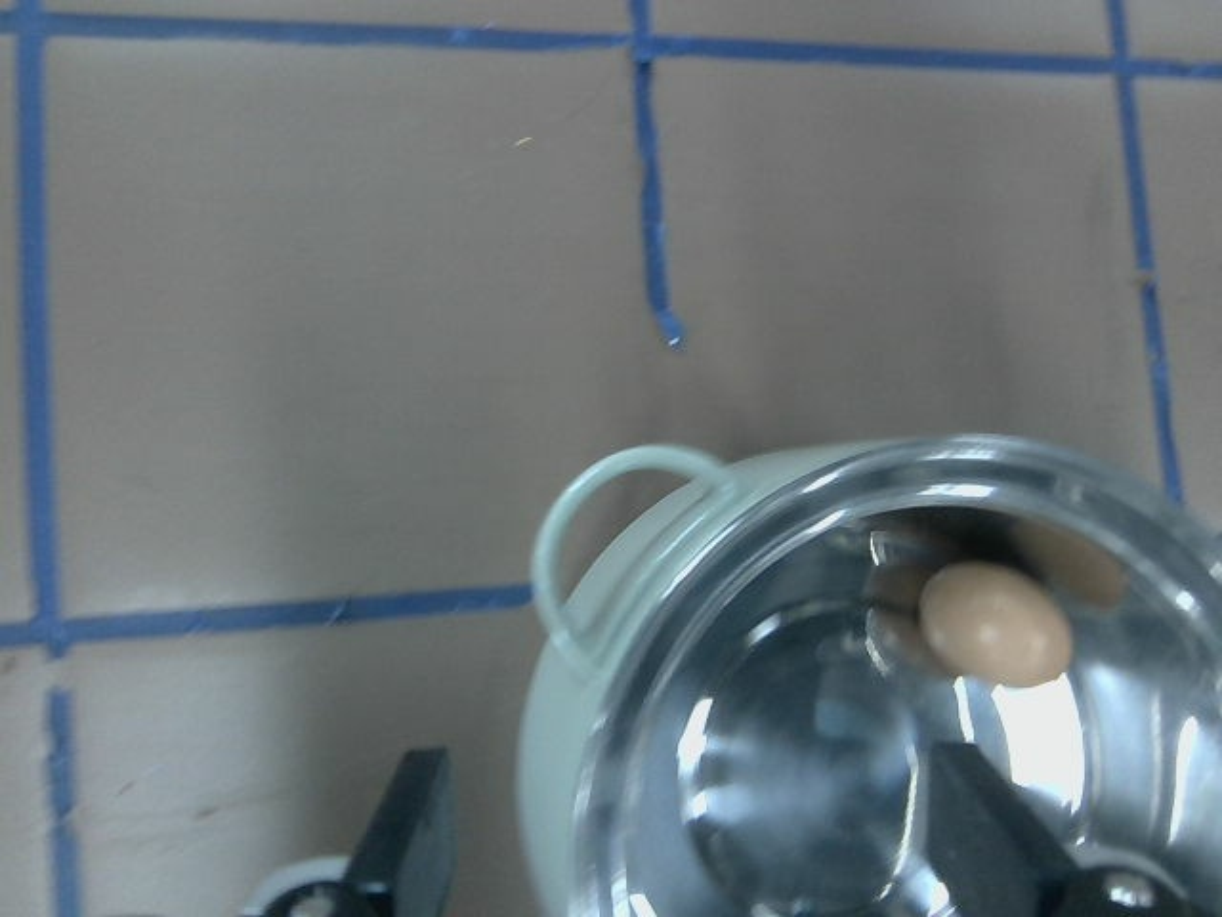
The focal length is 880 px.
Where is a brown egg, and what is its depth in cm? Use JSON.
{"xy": [995, 629], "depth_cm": 31.3}
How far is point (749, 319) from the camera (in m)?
0.39
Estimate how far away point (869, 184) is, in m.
0.40
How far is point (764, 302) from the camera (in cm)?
38.8
